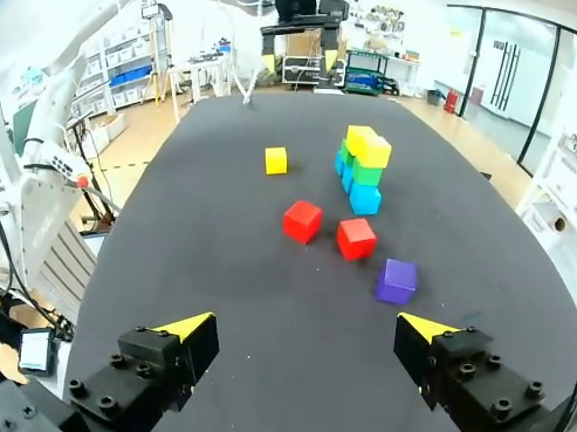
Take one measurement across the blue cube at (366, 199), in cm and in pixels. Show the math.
True size ~ 3.8 cm
Edge pixels: (350, 199), (380, 199)
Size in the image = 380 - 350 = 30 px
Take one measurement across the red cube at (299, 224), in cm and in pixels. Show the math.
True size ~ 4.2 cm
Edge pixels: (291, 237), (312, 205)
Size in the image = sqrt((312 - 291)**2 + (237 - 205)**2) = 38 px
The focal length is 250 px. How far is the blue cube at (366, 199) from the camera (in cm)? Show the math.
Depth = focal length * true size / size in the image = 250 * 3.8 / 30 = 31.7 cm
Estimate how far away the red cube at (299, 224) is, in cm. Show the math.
Depth = focal length * true size / size in the image = 250 * 4.2 / 38 = 27.6 cm
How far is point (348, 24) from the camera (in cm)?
320.4
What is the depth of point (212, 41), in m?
2.98
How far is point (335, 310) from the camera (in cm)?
21.3
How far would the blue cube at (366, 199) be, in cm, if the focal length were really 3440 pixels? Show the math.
Depth = focal length * true size / size in the image = 3440 * 3.8 / 30 = 435.7 cm
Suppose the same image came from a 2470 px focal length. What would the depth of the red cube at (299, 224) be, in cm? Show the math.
Depth = focal length * true size / size in the image = 2470 * 4.2 / 38 = 273.0 cm
